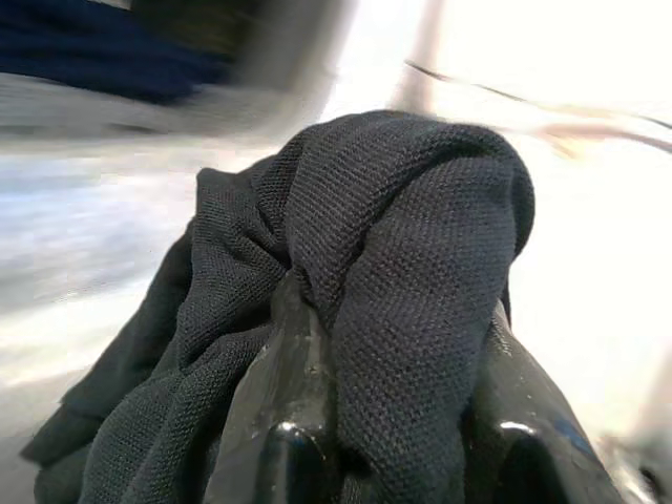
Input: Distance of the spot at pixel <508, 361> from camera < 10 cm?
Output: Yes.
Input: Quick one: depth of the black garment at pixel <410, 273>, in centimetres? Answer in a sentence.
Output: Looking through the camera, the black garment at pixel <410, 273> is about 5.8 cm away.
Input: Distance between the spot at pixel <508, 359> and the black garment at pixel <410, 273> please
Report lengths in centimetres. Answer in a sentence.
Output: The 3D distance between the spot at pixel <508, 359> and the black garment at pixel <410, 273> comes to 2.0 cm.
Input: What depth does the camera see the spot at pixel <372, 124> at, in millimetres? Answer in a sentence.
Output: In camera coordinates, the spot at pixel <372, 124> has a depth of 78 mm.
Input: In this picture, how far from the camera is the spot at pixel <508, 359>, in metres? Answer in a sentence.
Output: Measured from the camera, the spot at pixel <508, 359> is 0.062 m away.
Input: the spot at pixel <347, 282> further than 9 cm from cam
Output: No.
